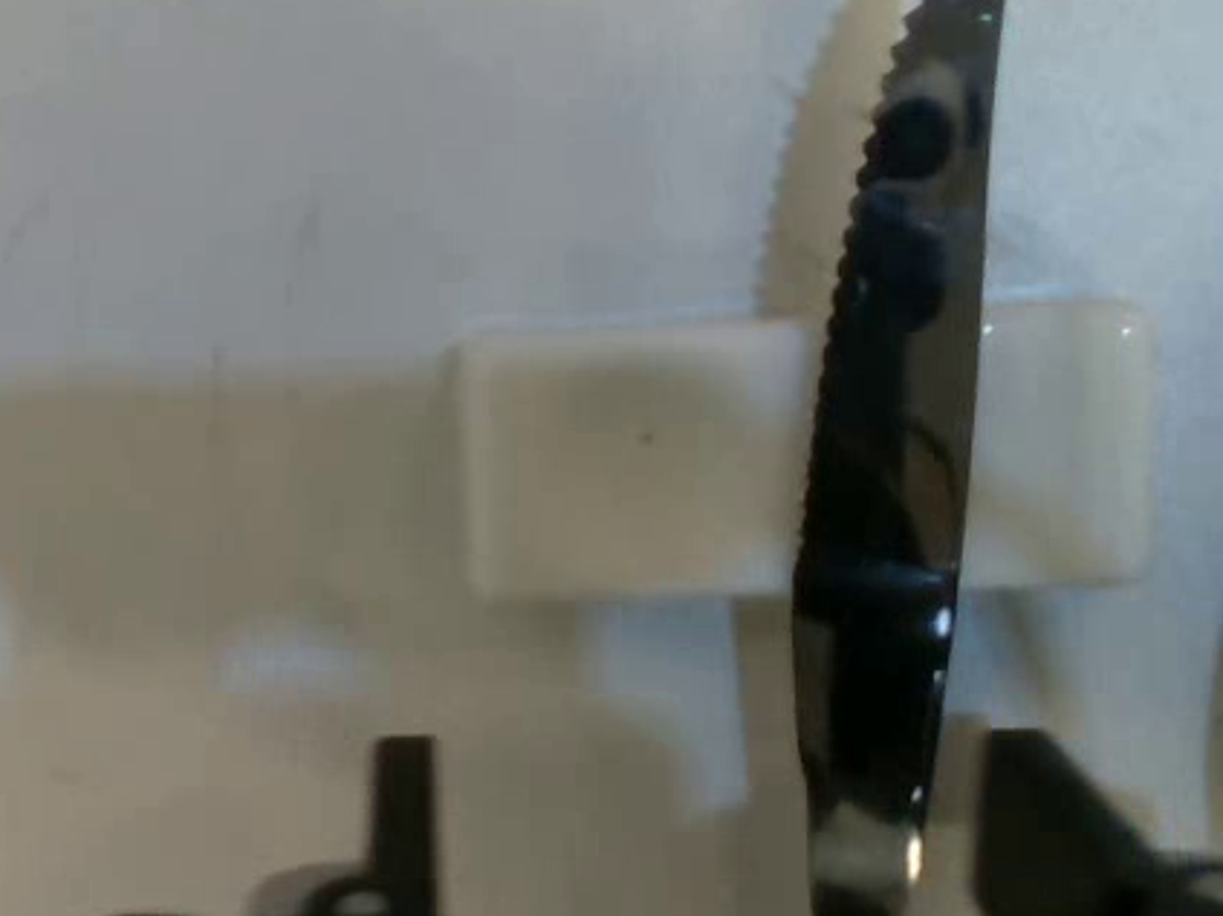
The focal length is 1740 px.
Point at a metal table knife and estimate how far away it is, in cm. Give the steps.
Location: (894, 408)
Opposite edges: (810, 466), (966, 481)
Size in pixels = sqrt((966 - 810)**2 + (481 - 466)**2) = 157 px
Actual size ~ 1.7 cm
Distance from the camera = focal length * actual size / size in pixels = 1740 * 1.7 / 157 = 18.8 cm
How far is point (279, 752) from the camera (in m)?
0.223
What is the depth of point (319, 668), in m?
0.221
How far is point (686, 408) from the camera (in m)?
0.205
